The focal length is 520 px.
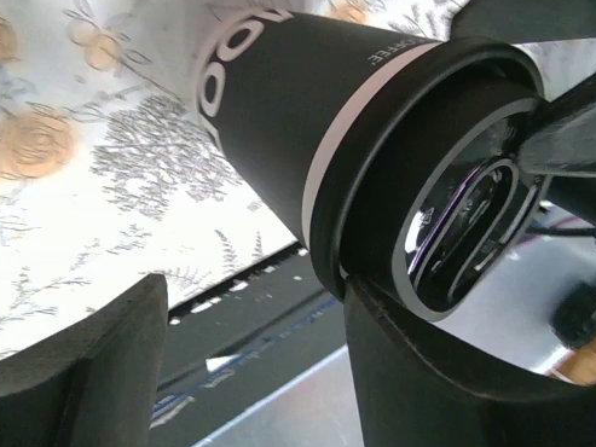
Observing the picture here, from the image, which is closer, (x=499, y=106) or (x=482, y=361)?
(x=482, y=361)

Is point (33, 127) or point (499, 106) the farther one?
point (33, 127)

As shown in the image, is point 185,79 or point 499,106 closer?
point 499,106

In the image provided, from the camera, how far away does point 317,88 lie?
0.148 meters

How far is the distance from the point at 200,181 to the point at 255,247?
2.46 inches

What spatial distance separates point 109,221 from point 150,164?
0.031 m

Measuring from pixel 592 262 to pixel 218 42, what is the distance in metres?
0.645

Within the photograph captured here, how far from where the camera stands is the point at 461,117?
12.8 cm

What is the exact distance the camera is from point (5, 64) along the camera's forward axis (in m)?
0.166

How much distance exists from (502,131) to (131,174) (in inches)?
5.80

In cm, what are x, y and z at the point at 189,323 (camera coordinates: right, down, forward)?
(-6.1, 5.5, 28.7)

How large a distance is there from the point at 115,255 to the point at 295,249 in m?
0.114

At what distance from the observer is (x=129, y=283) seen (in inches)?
9.74

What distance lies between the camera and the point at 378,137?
12.7 centimetres

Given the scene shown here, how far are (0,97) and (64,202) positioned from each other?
0.163 ft

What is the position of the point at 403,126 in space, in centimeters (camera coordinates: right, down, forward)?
(2.6, -2.4, 13.2)

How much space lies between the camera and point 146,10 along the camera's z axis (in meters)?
0.185

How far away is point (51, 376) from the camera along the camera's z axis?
7.2cm

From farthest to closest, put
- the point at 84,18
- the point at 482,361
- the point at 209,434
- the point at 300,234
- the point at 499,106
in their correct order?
the point at 209,434, the point at 84,18, the point at 300,234, the point at 499,106, the point at 482,361

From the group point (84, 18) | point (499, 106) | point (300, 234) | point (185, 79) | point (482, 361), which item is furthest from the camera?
point (185, 79)

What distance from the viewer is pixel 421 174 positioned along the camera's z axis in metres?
0.126

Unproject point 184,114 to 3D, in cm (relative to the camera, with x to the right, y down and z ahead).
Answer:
(-4.8, -4.6, 21.7)

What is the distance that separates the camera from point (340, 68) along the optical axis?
0.148 metres
